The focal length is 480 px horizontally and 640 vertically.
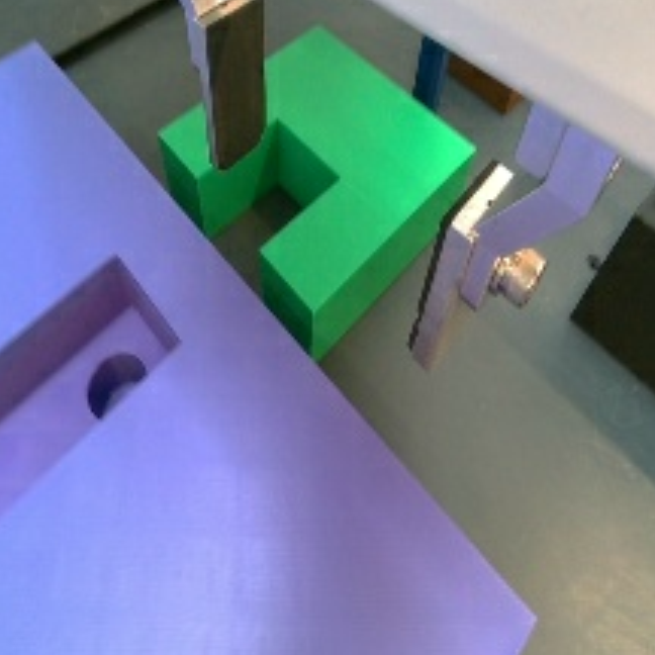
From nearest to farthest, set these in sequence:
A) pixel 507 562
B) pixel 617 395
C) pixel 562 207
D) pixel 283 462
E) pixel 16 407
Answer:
1. pixel 562 207
2. pixel 283 462
3. pixel 16 407
4. pixel 507 562
5. pixel 617 395

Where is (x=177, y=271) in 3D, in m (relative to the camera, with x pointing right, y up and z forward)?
(-0.045, 0.013, 0.141)

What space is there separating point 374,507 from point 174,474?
0.161 feet

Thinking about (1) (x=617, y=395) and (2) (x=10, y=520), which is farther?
(1) (x=617, y=395)

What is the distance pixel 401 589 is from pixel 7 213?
145 mm

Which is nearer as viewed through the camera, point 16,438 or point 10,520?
point 10,520

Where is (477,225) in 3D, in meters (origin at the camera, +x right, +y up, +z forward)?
(0.033, 0.017, 0.108)

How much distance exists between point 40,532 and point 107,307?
0.060 meters

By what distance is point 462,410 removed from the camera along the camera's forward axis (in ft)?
0.621

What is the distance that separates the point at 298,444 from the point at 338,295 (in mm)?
65

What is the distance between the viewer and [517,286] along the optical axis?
0.112 meters

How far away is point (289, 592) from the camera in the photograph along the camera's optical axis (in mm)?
105

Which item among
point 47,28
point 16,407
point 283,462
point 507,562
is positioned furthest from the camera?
point 47,28

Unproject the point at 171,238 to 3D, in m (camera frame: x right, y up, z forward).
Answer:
(-0.049, 0.021, 0.146)

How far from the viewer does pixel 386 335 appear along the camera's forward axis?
0.202 m

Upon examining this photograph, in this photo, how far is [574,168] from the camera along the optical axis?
0.300 feet

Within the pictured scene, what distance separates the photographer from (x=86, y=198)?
0.495 ft

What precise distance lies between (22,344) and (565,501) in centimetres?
18.5

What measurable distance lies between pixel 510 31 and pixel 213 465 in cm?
9.2

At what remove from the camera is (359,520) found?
0.113 metres

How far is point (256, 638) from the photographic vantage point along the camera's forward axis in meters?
0.100

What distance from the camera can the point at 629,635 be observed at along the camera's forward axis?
15.9 cm

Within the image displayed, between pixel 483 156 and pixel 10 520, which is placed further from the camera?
pixel 483 156
